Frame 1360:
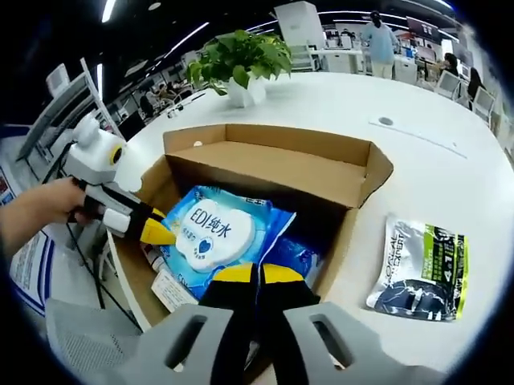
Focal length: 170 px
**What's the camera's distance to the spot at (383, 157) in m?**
Roughly 0.107 metres.

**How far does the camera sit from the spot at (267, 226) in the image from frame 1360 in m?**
0.139 metres from the camera.

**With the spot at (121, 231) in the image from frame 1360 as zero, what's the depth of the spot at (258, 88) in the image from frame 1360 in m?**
0.385 metres.

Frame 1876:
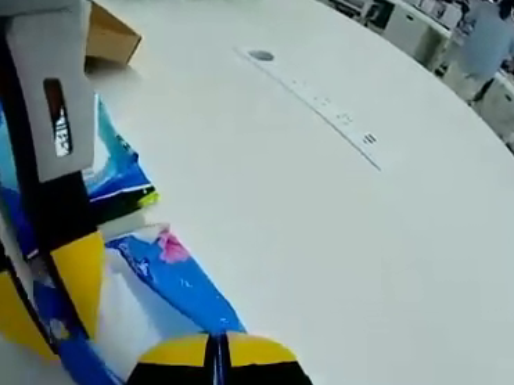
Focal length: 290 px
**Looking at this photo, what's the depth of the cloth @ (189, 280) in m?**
Close to 0.149 metres.

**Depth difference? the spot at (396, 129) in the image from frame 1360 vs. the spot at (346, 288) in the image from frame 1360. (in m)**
Roughly 0.133 metres farther from the camera.

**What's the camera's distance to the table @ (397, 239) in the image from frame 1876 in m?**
That's 0.265 metres.

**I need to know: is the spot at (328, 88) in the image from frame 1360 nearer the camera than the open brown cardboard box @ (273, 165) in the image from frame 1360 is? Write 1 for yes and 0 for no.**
0

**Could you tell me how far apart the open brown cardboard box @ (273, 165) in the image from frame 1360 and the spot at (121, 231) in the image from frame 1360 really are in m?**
0.197 metres or so.

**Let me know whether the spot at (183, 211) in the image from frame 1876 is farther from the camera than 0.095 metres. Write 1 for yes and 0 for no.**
1

